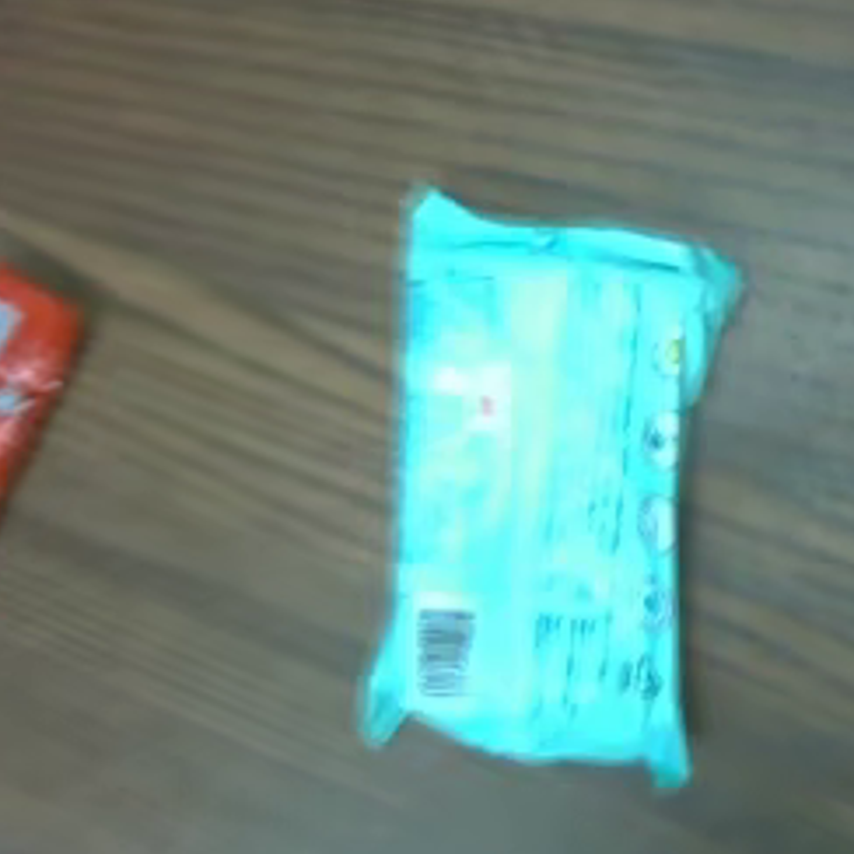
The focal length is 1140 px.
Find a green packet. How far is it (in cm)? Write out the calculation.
Pixel: (561, 316)
Opposite edges: (519, 759), (576, 230)
Size in pixels = sqrt((576 - 519)^2 + (759 - 230)^2) = 532 px
True size ≈ 12.2 cm
Depth = focal length * true size / size in pixels = 1140 * 12.2 / 532 = 26.1 cm
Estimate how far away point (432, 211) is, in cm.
27.2
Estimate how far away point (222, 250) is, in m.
0.289
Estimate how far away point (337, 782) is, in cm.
28.8
